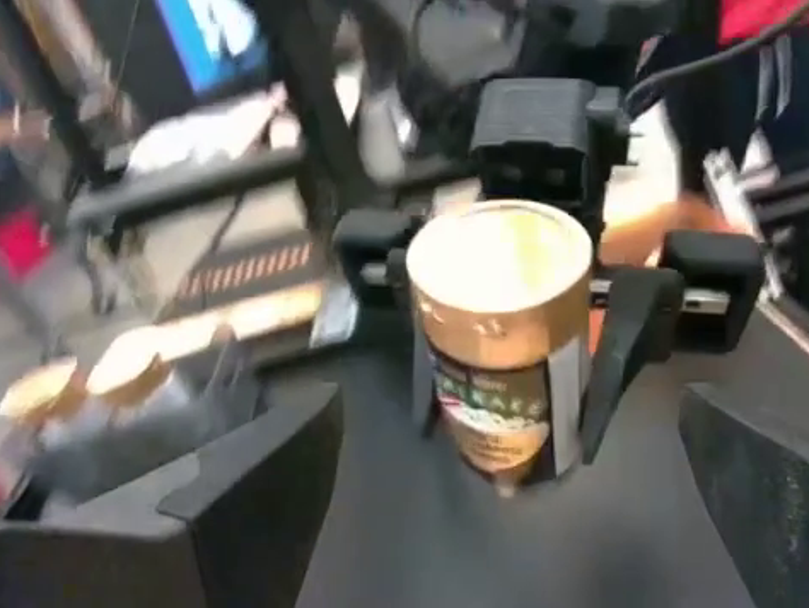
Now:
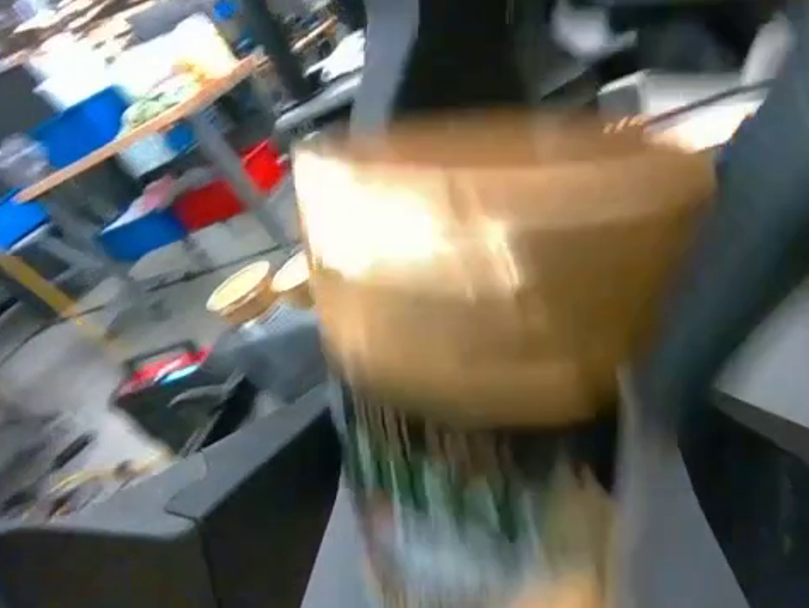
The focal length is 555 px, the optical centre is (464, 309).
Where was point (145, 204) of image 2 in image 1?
out of view
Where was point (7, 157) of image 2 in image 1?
out of view
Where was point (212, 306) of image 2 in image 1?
[8, 406]
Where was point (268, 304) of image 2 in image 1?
[74, 403]
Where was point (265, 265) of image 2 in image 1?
[71, 363]
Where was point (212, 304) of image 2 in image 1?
[8, 404]
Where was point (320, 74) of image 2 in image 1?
[121, 163]
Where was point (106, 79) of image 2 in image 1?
out of view
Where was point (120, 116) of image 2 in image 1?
out of view
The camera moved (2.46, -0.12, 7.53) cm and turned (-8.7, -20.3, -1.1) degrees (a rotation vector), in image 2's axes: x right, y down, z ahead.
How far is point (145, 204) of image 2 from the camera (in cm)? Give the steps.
Same point in image 1: out of view, so can't triangulate
Depth ≈ 309.3 cm
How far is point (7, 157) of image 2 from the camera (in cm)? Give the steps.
Same point in image 1: out of view, so can't triangulate
Depth ≈ 274.9 cm
